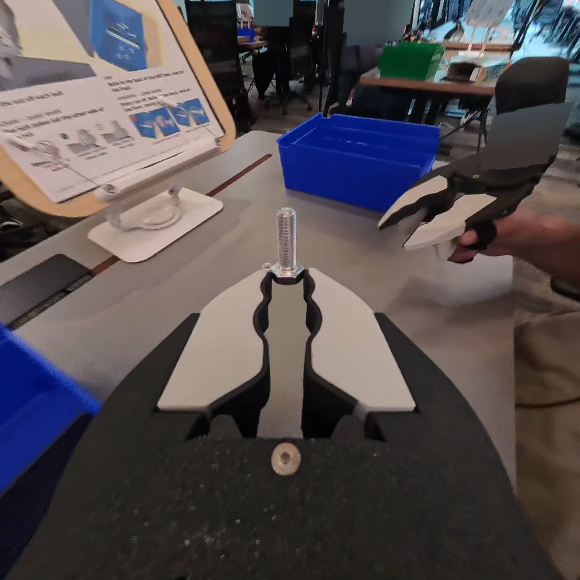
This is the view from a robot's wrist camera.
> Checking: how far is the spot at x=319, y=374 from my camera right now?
About 7.1cm.
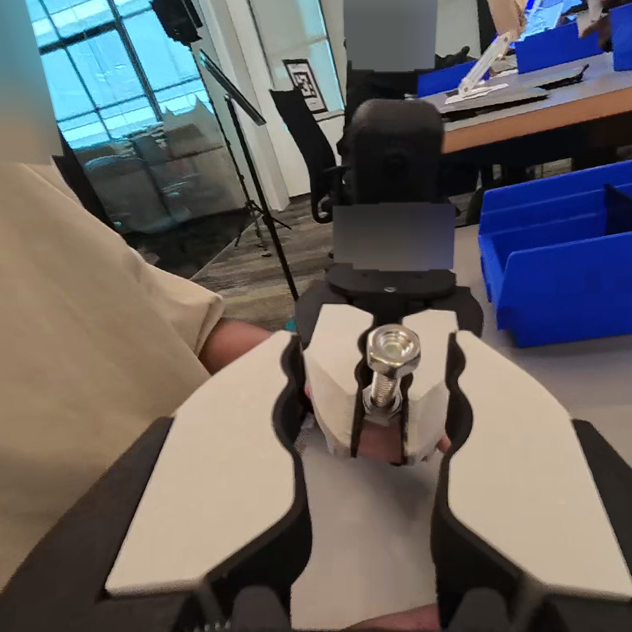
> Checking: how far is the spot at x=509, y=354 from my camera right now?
About 39.0cm.
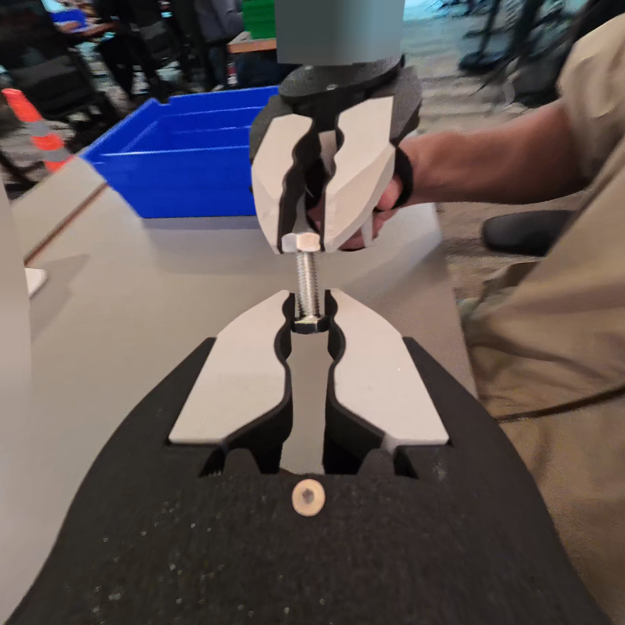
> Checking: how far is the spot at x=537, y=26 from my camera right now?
About 265.8cm.
